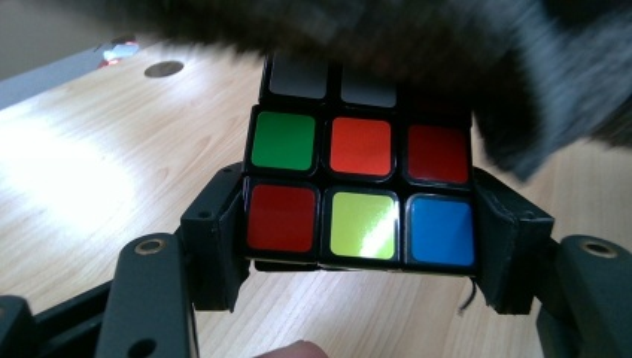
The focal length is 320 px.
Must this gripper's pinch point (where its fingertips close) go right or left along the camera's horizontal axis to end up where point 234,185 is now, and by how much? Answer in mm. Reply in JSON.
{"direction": "left", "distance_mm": 31}

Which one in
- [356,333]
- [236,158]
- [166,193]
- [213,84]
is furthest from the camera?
[213,84]

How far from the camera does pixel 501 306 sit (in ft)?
0.247

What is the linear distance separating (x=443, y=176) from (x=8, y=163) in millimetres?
360

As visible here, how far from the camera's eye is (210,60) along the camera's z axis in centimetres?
42.4

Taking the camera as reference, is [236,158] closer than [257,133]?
No

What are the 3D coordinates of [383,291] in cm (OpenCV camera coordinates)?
(3.8, 6.3, 18.0)

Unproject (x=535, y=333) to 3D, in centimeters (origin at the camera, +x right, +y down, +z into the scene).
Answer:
(11.0, 7.7, 16.0)

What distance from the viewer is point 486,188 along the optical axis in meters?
0.086

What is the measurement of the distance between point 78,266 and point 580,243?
248 millimetres

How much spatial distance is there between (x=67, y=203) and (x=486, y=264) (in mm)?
281

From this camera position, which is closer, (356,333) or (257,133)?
(257,133)

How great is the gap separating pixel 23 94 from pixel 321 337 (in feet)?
7.098

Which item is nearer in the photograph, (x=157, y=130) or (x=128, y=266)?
(x=128, y=266)

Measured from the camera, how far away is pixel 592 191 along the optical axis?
22.7 cm

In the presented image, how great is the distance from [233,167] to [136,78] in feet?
1.231

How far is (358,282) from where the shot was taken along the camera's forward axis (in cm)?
18.5

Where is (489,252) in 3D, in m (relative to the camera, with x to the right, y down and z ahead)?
(0.043, 0.018, 0.079)

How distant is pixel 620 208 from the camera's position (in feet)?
0.708

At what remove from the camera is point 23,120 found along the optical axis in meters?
0.334

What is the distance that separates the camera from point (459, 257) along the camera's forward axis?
8.4 cm

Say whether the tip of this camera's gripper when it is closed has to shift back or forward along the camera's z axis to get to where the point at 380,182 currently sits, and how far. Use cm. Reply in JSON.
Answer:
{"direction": "back", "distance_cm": 2.5}

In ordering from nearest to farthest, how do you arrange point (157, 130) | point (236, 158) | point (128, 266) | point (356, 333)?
point (128, 266) → point (356, 333) → point (236, 158) → point (157, 130)

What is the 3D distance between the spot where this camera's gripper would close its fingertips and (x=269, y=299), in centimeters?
9.6

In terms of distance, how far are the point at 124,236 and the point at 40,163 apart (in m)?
0.136

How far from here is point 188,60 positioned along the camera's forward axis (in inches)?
16.82

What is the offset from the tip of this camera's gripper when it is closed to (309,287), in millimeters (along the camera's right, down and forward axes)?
(-13, 54, 71)
